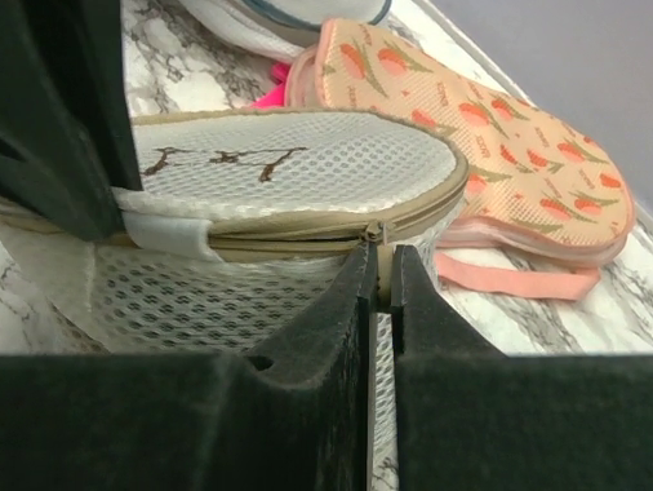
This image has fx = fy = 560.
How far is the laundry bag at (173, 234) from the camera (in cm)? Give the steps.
True span ≈ 13.0 cm
Edges: (3, 243), (451, 220)
Apparent span = √((451 − 3)² + (243 − 220)²) = 449 px
Distance = focal length × true span / apparent span = 560 × 13.0 / 449 = 16.2 cm
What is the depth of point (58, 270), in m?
0.150
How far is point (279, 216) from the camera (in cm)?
14.1
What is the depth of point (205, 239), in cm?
13.7
